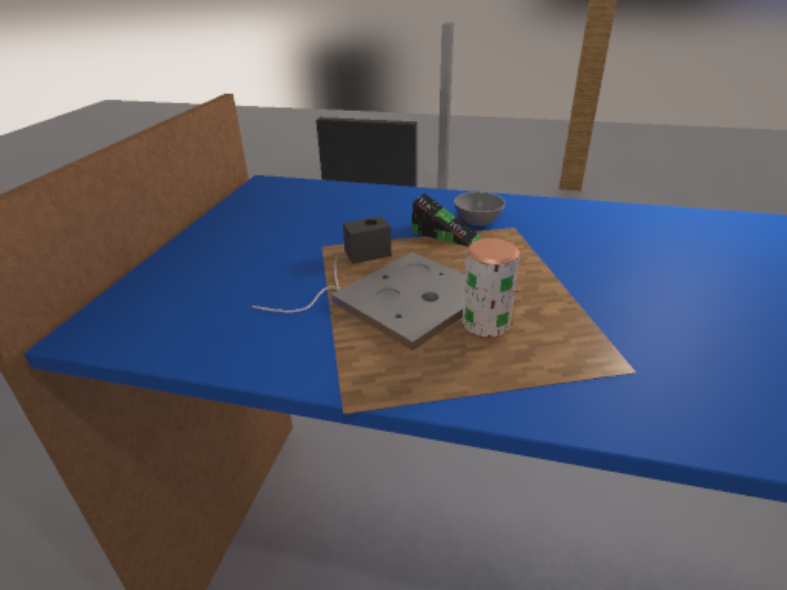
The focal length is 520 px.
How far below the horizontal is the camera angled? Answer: 33 deg
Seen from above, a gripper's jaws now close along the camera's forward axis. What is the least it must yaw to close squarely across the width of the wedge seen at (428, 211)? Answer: 31 deg
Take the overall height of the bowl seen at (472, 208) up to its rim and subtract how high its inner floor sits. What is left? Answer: 0.037 m
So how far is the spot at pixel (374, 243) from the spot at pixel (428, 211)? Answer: 0.133 m
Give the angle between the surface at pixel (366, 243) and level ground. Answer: 90 deg
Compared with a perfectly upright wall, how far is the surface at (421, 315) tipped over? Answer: 90 deg
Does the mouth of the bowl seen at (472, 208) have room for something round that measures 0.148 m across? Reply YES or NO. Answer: NO
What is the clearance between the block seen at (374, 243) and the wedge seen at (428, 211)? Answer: 0.071 m
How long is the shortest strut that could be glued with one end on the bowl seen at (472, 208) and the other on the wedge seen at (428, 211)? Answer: 0.018 m
